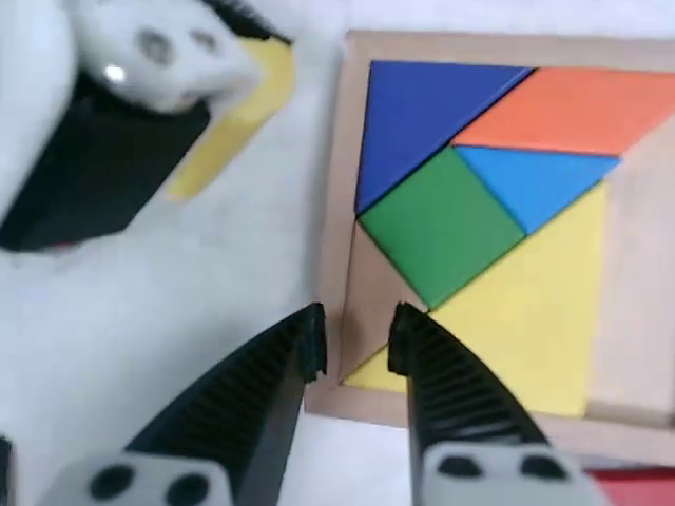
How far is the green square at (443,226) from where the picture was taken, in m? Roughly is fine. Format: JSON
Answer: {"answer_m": 0.16}
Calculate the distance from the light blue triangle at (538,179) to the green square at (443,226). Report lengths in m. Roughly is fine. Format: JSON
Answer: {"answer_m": 0.03}
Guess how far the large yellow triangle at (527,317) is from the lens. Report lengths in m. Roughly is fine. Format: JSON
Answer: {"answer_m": 0.16}
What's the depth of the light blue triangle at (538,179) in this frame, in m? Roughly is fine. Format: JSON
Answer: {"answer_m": 0.16}
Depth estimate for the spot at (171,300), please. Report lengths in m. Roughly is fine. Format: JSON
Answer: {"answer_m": 0.18}
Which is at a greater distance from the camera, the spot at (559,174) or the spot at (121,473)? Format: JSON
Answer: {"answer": "spot at (559,174)"}
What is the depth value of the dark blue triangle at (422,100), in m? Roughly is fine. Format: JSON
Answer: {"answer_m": 0.16}
